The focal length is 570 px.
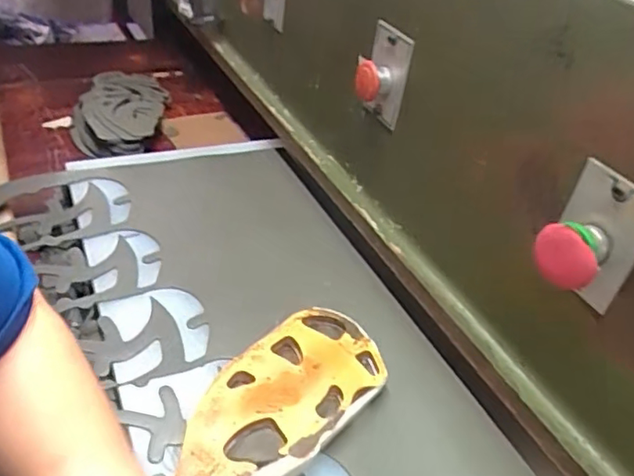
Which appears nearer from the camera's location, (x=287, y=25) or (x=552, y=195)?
(x=552, y=195)

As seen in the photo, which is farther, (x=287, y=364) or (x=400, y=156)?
(x=400, y=156)

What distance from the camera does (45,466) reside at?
0.302 meters

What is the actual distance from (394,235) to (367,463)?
23.5 cm

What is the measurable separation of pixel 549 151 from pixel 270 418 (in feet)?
0.950

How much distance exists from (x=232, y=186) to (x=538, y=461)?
463 millimetres

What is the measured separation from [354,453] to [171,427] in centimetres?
14.6

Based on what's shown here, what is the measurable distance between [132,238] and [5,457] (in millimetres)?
340

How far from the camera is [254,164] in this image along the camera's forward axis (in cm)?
77.0

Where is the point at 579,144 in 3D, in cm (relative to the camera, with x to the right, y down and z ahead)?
(17.9, -6.4, 39.2)

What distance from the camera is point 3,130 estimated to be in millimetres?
831

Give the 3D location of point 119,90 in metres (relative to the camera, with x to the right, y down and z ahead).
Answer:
(-0.299, -0.223, 0.870)

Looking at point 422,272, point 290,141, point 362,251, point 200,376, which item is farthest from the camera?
point 290,141

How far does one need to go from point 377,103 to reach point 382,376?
0.900 ft

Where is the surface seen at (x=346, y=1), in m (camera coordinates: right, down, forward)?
(0.044, -0.355, 0.863)

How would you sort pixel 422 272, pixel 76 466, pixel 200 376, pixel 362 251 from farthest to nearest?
pixel 362 251 → pixel 422 272 → pixel 200 376 → pixel 76 466

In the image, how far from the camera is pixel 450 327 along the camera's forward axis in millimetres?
520

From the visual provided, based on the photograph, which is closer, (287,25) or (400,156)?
(400,156)

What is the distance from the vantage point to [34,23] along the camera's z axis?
4.067 feet

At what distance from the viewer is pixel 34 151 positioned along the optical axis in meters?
0.795

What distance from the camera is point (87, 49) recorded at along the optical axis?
1.118 metres

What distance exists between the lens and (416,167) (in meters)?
0.574

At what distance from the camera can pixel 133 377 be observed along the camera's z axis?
0.484 meters
